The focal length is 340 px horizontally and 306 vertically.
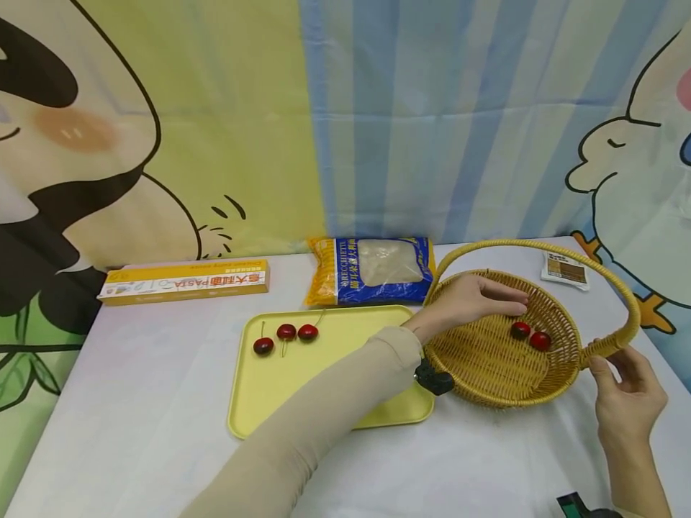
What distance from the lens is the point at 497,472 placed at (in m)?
0.451

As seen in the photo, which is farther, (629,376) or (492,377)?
(492,377)

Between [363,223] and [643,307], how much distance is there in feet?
1.904

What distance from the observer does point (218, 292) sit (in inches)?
25.71

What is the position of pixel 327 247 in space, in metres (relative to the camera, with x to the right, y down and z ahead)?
(-0.036, -0.025, 0.678)

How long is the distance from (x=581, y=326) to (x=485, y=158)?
17.15 inches

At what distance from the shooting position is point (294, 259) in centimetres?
72.8

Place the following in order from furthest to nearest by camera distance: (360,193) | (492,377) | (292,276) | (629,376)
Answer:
(292,276), (360,193), (492,377), (629,376)

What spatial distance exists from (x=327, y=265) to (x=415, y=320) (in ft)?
0.875

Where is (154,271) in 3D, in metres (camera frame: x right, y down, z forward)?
(-0.347, 0.026, 0.659)

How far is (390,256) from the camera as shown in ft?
2.178

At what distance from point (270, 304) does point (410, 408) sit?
0.320 meters

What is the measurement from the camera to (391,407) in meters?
0.507

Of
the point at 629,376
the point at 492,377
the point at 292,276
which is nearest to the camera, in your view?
the point at 629,376

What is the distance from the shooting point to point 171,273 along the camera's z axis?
661 mm

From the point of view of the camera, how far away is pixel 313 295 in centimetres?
61.4

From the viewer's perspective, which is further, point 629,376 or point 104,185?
point 104,185

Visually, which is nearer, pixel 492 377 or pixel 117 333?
pixel 492 377

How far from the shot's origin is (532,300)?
58.0cm

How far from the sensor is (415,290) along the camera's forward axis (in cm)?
62.1

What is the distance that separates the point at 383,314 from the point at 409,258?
0.139 meters

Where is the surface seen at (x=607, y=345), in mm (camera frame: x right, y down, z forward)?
(346, 128, 414)

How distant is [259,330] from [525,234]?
615 mm
